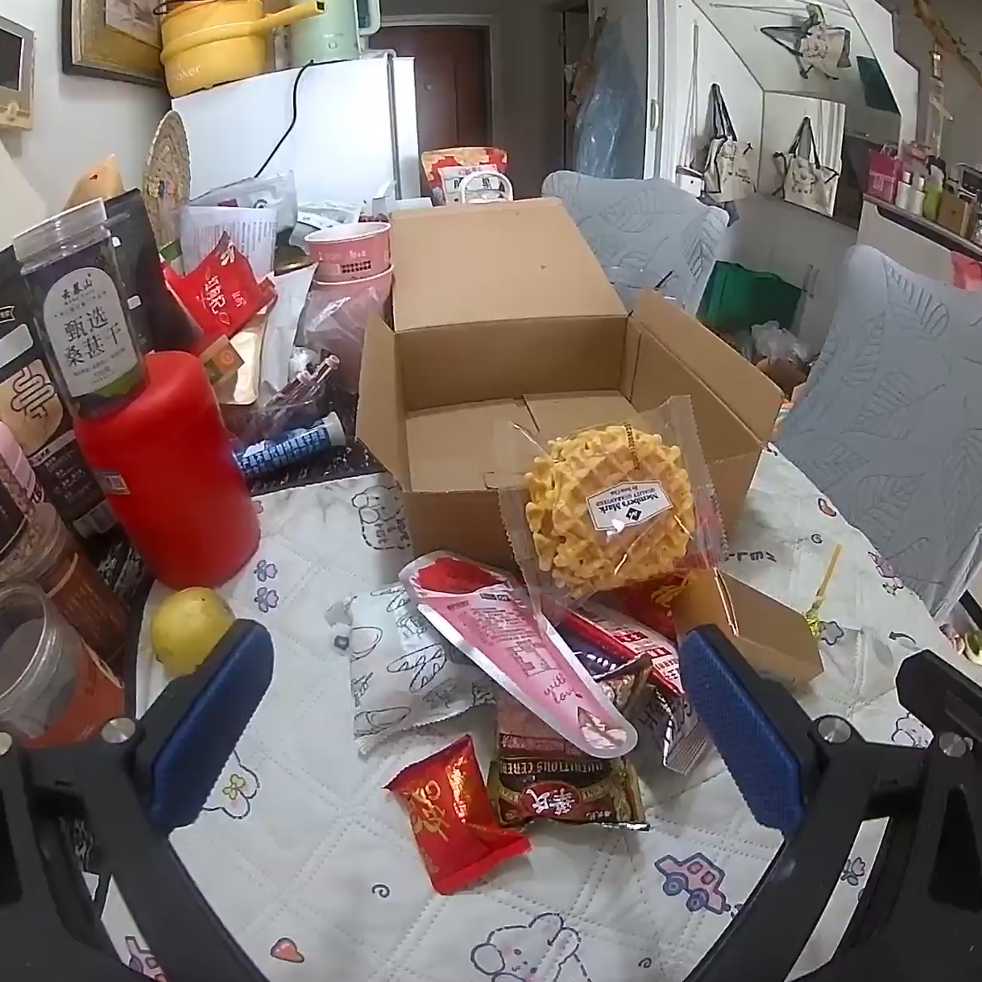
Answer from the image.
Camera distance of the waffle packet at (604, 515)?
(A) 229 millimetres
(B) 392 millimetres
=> (A) 229 millimetres
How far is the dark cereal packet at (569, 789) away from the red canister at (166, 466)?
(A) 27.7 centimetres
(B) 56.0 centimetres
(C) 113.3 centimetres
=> (A) 27.7 centimetres
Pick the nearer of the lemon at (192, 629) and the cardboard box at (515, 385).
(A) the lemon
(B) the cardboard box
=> (A) the lemon
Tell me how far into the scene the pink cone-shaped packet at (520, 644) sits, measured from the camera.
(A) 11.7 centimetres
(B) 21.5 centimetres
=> (B) 21.5 centimetres
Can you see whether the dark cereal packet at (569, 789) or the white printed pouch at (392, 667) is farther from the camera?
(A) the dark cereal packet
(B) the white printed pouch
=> (B) the white printed pouch
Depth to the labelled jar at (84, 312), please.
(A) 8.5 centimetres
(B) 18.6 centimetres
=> (B) 18.6 centimetres
